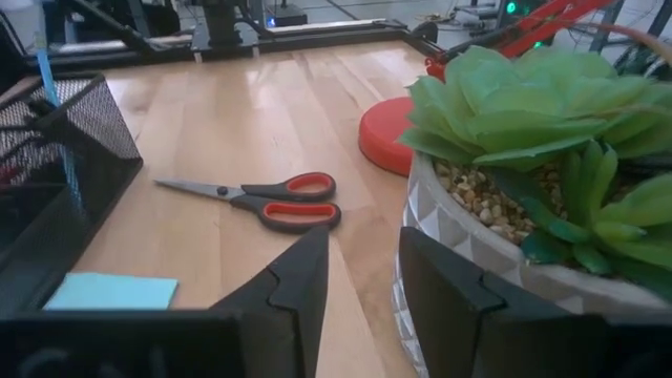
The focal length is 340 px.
Query: To get closer to the scissors, which way should the gripper slide sideways in the camera's view, left or right?
Result: left
Query: From the camera's view, is it untrue that the scissors is not to the right of the plant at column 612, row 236?
Result: no
Query: Does the right side of the frame lie nearer to the plant than the left side does?
Result: yes
